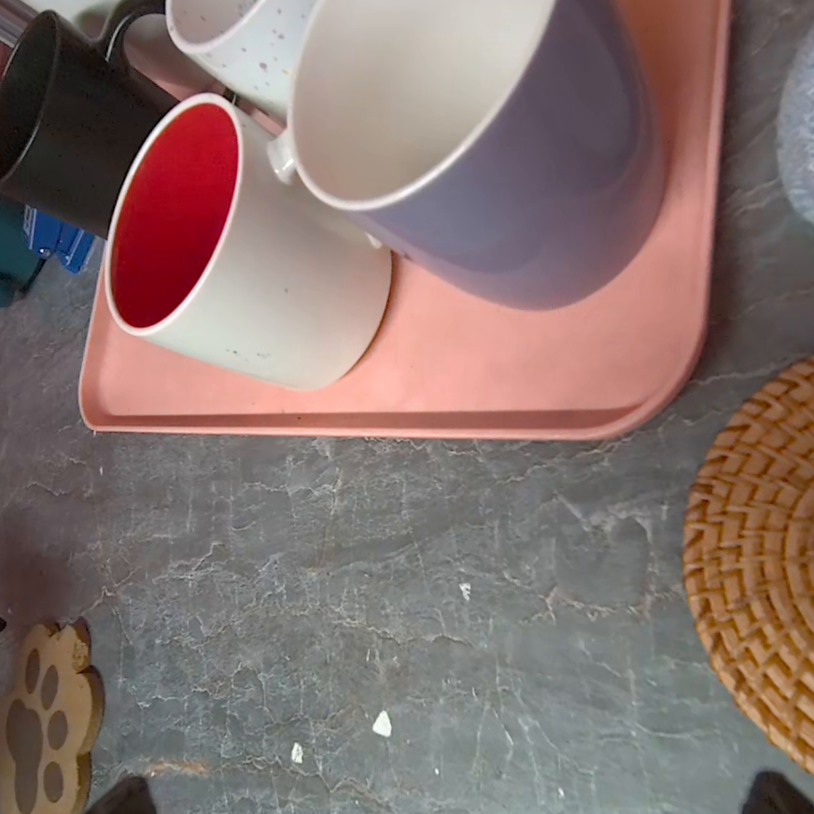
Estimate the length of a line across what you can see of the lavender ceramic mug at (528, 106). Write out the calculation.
True span ≈ 10.6 cm
Endpoints: (304, 42), (660, 144)
Apparent span = sqrt((660 - 304)^2 + (144 - 42)^2) = 370 px
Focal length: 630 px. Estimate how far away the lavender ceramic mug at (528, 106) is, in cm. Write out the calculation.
Depth = focal length * true span / apparent span = 630 * 10.6 / 370 = 18.0 cm
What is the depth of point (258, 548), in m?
0.295
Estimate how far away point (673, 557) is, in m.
0.185
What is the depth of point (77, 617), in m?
0.386
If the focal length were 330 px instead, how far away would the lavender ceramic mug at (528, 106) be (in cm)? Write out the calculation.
Depth = focal length * true span / apparent span = 330 * 10.6 / 370 = 9.5 cm
